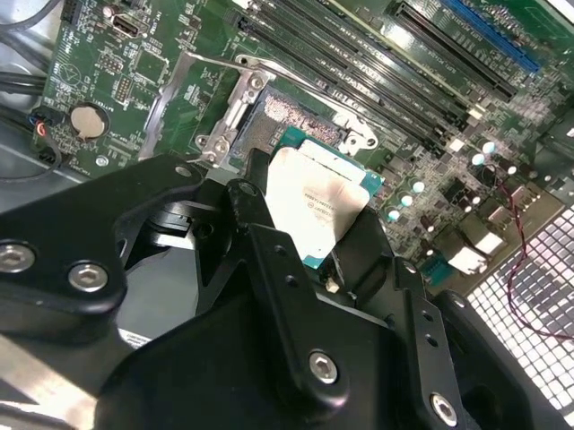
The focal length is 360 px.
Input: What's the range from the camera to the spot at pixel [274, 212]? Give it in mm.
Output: approx. 149 mm
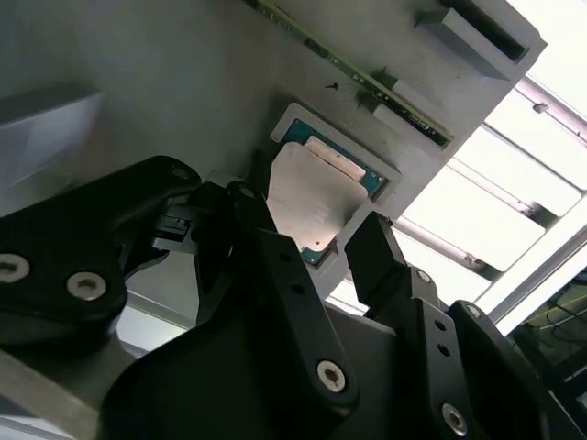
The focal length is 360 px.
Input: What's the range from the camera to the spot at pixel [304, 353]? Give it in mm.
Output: approx. 66 mm
